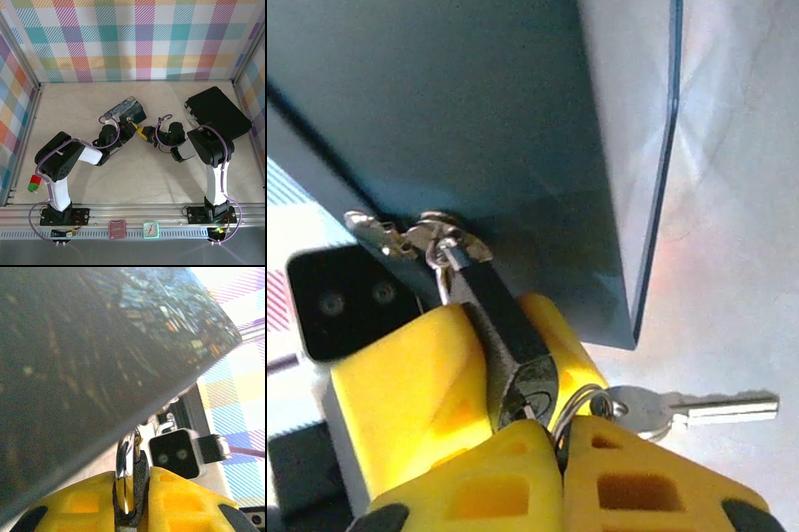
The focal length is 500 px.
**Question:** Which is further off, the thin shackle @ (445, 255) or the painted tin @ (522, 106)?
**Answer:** The thin shackle

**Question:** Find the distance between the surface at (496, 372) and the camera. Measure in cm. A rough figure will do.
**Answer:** Around 9 cm

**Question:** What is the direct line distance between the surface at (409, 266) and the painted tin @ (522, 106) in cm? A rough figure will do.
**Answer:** Around 7 cm

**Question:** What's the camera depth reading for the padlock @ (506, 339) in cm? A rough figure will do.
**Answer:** Around 9 cm

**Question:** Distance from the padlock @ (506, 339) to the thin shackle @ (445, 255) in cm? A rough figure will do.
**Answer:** Around 3 cm

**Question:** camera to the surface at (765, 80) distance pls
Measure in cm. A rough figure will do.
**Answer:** Around 15 cm

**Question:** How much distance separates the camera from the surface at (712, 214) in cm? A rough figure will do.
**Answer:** Around 20 cm

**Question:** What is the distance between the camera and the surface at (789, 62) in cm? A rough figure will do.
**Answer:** Around 14 cm

